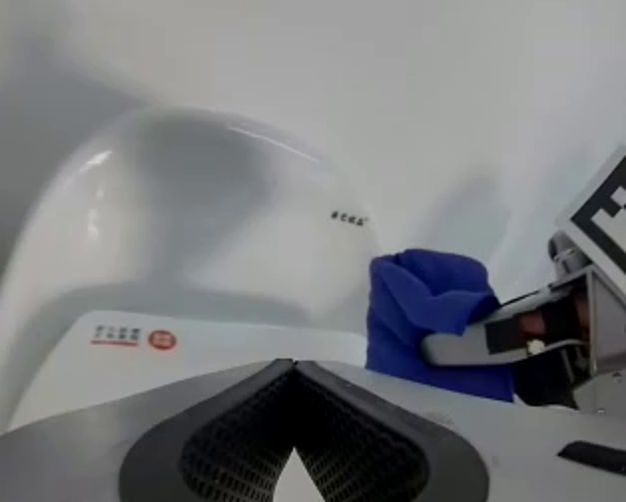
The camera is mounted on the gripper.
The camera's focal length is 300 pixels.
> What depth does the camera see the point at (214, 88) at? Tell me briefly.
About 48.3 cm.
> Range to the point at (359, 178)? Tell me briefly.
Somewhere near 71.8 cm.
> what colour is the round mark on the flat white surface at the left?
the round mark is red.
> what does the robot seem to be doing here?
it looks like it's wiping down a glossy white fixture, maybe a toilet, with a cloth.
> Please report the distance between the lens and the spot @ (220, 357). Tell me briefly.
Its depth is about 24.2 cm.
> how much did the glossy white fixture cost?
i can't tell its price from the photo.
